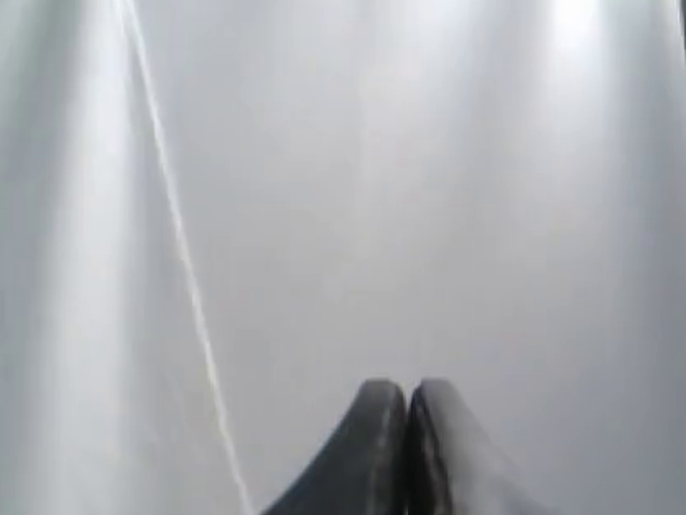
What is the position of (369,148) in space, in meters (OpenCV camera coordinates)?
(0.024, -0.098, 0.730)

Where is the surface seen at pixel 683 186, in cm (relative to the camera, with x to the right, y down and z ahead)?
(30.7, -6.4, 71.8)

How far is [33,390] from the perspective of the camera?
66.5 cm

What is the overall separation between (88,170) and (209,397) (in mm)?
218

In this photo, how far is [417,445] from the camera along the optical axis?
10.1 centimetres

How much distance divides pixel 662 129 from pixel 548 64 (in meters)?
0.119

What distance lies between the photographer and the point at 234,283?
71.4 centimetres

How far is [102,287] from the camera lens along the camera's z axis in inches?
27.37

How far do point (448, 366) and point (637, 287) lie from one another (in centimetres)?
18.3

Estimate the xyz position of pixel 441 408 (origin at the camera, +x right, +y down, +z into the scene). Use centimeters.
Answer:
(1.3, 2.0, 10.5)

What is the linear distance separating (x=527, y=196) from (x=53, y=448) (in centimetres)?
44.9

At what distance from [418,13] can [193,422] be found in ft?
1.362

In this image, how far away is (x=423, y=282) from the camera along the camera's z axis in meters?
0.715

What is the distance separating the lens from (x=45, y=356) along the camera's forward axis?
0.672 m

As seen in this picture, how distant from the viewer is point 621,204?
0.719 meters

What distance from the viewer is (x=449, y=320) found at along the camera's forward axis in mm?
709

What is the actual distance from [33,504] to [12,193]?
0.251 meters

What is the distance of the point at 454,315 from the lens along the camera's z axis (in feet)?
2.329
